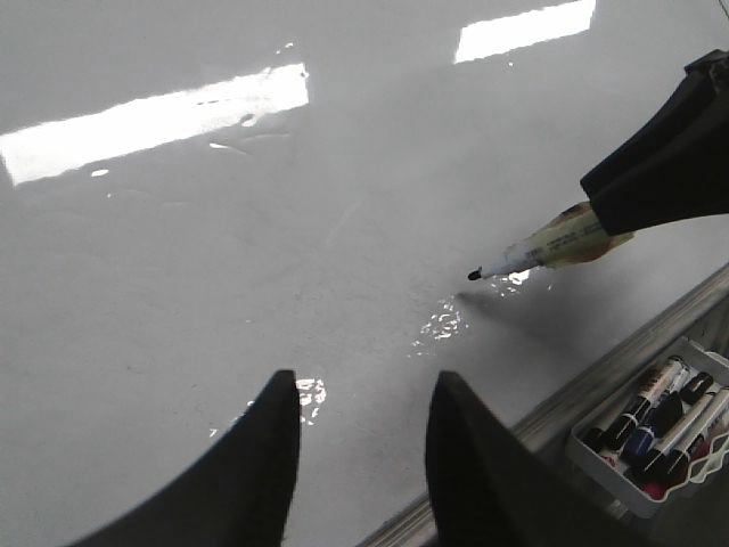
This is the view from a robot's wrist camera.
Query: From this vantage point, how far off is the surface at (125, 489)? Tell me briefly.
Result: 8.8 in from the camera.
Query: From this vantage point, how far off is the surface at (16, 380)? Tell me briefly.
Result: 8.5 in from the camera.
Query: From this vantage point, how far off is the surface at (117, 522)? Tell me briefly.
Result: 2.5 in from the camera.
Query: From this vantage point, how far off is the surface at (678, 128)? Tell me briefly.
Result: 10.2 in from the camera.
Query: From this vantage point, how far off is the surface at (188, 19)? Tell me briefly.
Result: 11.4 in from the camera.
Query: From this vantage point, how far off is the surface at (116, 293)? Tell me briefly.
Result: 9.4 in from the camera.
